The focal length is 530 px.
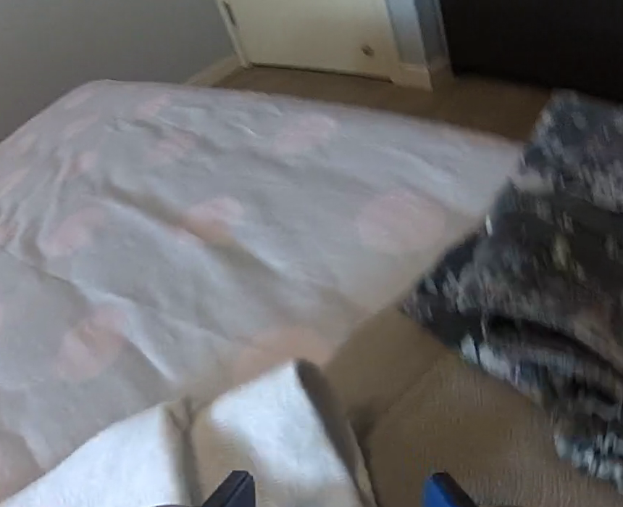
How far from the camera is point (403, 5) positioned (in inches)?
56.81

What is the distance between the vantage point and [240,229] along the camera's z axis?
1.459 ft

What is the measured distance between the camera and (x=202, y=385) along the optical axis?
0.333 m

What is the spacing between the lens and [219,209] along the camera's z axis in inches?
18.72

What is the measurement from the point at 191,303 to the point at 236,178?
0.159 meters

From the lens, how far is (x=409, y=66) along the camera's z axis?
5.212 ft

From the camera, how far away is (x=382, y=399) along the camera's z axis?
8.17 inches

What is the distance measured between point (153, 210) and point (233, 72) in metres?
1.821

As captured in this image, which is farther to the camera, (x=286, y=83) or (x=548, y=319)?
(x=286, y=83)

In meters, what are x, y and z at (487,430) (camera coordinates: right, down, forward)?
(0.064, 0.063, 0.183)

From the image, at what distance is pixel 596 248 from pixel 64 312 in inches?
16.15

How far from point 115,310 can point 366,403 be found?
0.276 metres

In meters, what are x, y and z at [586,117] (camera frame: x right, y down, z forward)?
(0.153, -0.084, 0.275)

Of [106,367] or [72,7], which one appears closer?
[106,367]

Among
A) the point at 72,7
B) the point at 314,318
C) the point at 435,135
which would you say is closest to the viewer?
the point at 314,318

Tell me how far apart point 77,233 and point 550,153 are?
1.498 ft

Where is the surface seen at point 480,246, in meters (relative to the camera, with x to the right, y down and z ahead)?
(0.066, -0.004, 0.206)

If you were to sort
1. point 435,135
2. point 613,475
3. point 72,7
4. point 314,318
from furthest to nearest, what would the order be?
point 72,7
point 435,135
point 314,318
point 613,475

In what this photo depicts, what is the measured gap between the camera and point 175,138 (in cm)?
63.4

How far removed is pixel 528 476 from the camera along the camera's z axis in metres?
0.164

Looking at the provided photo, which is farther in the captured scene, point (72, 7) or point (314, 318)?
point (72, 7)

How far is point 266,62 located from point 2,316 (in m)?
1.806

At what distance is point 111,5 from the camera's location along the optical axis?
172.5 centimetres
